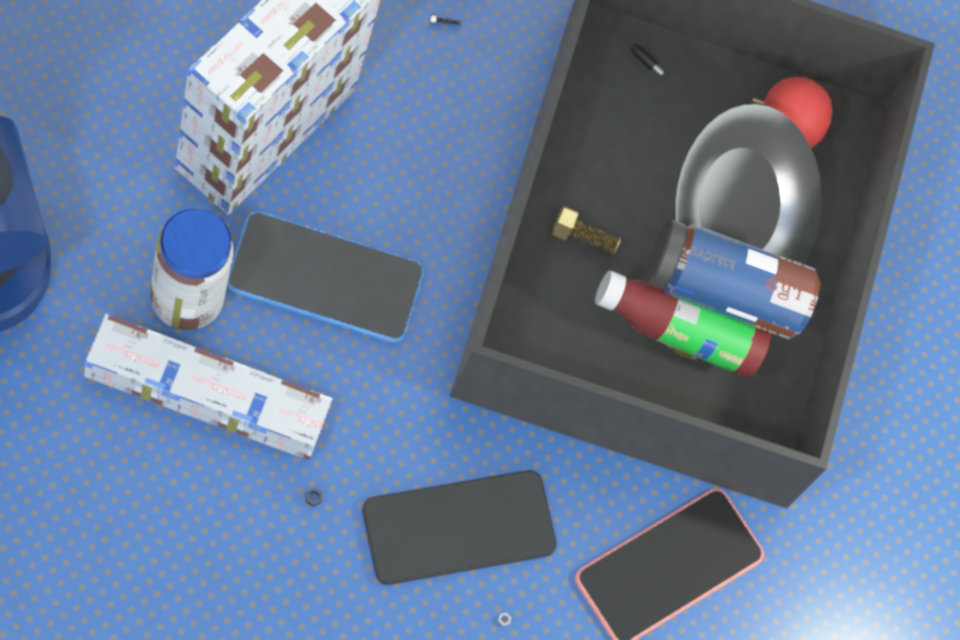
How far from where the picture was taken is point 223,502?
7.220ft

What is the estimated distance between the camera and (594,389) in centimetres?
215.5

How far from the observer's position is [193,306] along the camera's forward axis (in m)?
2.184

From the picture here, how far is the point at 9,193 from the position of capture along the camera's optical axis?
80.68 inches

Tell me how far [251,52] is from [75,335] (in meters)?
0.293

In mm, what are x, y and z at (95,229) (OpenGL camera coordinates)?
(-322, 76, -2261)

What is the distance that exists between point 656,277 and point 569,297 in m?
0.137

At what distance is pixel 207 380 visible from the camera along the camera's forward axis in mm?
2191

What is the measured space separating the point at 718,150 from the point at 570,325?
7.64 inches

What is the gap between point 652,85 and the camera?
7.821 feet

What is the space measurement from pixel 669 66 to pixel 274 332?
0.435 m

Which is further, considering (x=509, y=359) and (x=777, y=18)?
(x=777, y=18)

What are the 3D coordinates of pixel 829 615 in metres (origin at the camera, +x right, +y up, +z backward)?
(0.291, -0.246, -2.250)

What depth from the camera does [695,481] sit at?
2271 millimetres

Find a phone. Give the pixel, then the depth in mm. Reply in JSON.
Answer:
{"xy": [458, 527], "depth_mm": 2216}

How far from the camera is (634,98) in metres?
2.377

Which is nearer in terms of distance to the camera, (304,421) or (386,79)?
(304,421)
